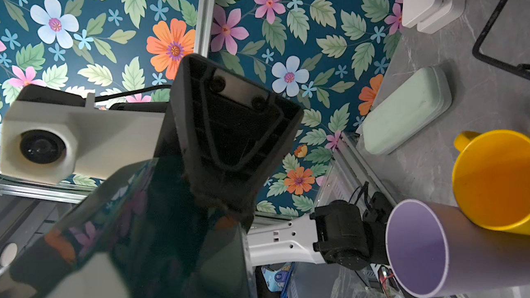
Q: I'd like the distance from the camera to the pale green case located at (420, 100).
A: 41.0 cm.
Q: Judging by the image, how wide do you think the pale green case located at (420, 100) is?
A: 7.6 cm.
